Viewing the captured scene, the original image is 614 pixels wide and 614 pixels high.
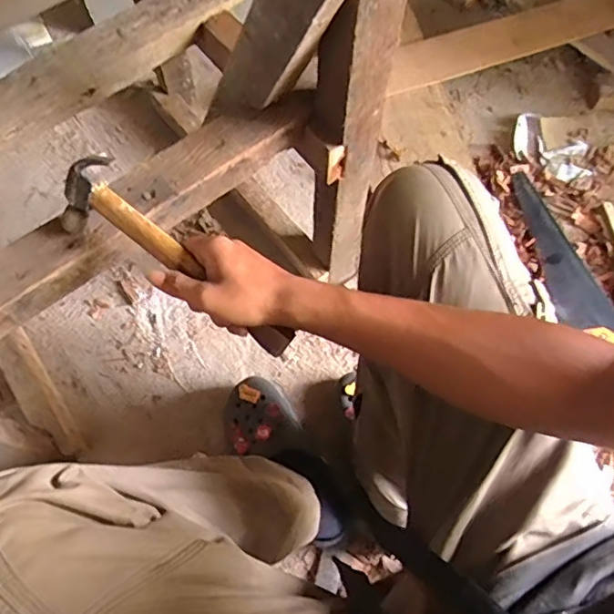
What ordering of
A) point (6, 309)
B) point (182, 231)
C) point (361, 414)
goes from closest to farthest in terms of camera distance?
point (6, 309), point (361, 414), point (182, 231)

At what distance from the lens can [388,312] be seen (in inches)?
16.80

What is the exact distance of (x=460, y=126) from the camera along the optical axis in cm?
103.3

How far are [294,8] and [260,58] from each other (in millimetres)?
80

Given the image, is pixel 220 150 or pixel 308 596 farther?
pixel 220 150

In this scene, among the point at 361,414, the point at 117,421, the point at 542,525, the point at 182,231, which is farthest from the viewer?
the point at 182,231

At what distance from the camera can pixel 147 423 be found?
82.7cm

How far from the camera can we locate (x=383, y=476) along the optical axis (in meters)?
0.648

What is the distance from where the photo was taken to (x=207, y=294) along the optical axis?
44.9cm

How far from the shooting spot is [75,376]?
845 millimetres

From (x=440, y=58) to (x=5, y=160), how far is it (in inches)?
32.56

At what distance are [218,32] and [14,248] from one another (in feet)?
1.112

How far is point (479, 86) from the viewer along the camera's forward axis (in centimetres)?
105.6

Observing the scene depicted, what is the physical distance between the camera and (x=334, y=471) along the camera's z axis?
73.2 centimetres

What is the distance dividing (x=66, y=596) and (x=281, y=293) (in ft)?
0.830

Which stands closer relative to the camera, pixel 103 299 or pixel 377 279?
pixel 377 279

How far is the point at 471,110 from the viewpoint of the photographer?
104.0cm

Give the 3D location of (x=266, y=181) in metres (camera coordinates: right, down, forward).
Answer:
(-0.074, -0.228, 0.985)

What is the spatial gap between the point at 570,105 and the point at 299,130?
715mm

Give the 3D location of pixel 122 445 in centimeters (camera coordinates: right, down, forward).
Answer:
(-27.5, 20.7, 80.9)

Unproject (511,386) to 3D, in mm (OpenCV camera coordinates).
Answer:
(148, 58, 392)

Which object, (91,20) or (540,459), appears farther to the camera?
(91,20)

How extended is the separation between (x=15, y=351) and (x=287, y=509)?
0.477m
